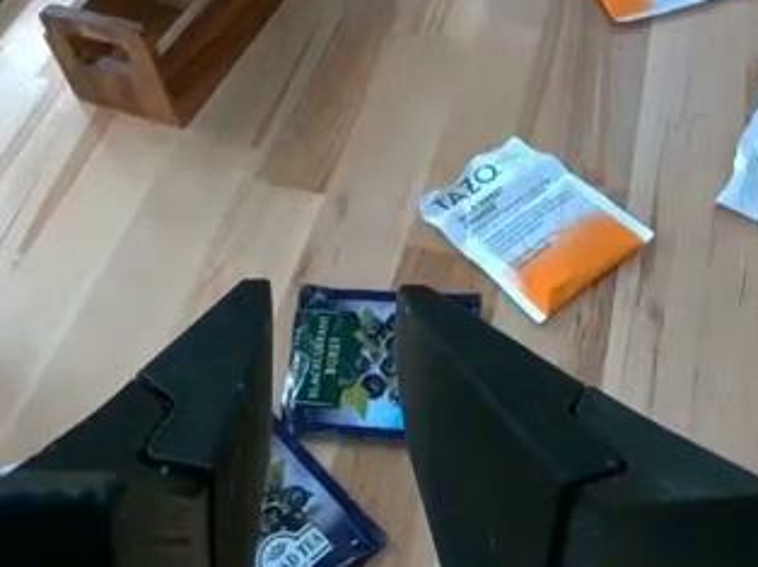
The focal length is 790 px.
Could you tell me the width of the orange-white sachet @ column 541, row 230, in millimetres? 78mm
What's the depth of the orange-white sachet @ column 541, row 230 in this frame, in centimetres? 33.6cm
